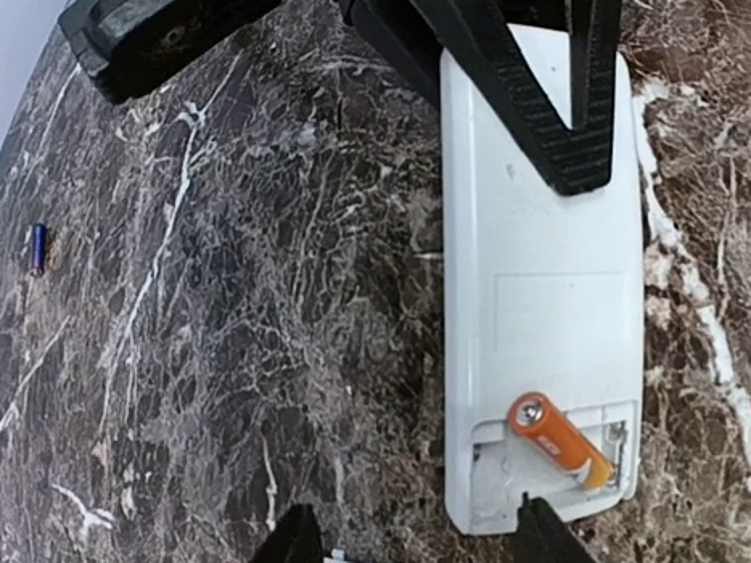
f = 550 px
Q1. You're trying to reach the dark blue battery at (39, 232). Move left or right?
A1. Easy: left.

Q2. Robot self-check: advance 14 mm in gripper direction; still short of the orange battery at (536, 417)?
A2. yes

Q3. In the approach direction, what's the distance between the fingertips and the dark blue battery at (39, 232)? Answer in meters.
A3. Estimated 0.256 m.

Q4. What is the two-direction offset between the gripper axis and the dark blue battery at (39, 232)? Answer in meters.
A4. Shift 0.277 m to the left and 0.054 m down.

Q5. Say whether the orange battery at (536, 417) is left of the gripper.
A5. no

